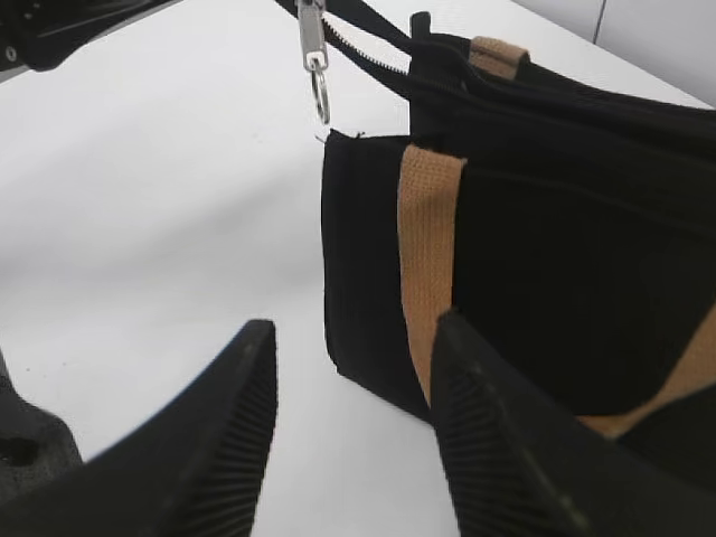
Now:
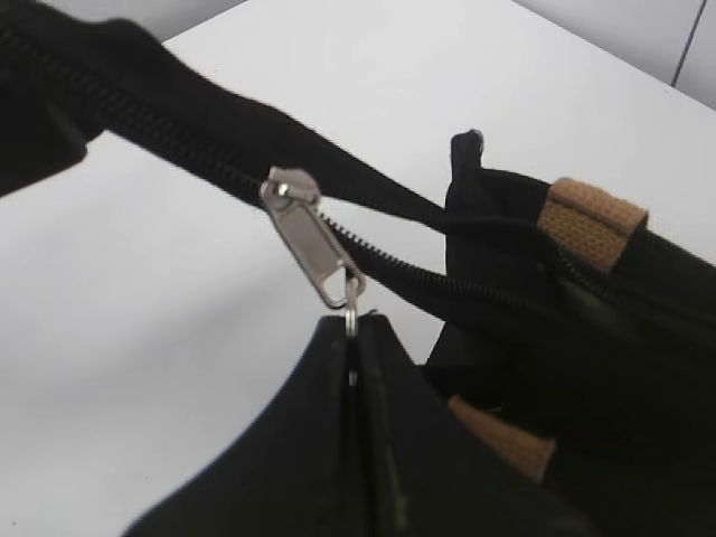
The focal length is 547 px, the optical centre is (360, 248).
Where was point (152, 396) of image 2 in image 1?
[177, 267]
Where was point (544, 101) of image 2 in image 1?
hidden
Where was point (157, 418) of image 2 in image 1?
[182, 282]
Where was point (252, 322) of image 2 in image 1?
[257, 214]
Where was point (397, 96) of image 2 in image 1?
[377, 50]
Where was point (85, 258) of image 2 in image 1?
[115, 171]
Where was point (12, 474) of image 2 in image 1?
[62, 324]
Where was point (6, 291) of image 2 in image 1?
[47, 196]
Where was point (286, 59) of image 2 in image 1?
[283, 21]
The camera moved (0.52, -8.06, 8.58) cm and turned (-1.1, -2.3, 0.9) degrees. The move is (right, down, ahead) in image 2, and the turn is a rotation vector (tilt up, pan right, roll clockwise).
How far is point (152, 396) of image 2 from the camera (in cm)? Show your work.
Match in image 1: (177, 267)
Lens distortion: small
Without the rotation = (177, 267) rotated by (1.1, 2.3, -0.9) degrees = (201, 259)
Disparity in y = 259 - 396 = -137 px
Pixels from centre = 259 - 248 = 11 px
Depth = (focal length * move down - pixels from centre * move ahead) / disparity = (547 * (-8.06) - 11 * 8.58) / (-137) = (-4408.82 - 94.38) / (-137) = -4503.2 / (-137) = 32.9 cm
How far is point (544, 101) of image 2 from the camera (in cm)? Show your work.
Match in image 1: hidden, so can't triangulate
Depth by eye ≈ 42.0 cm
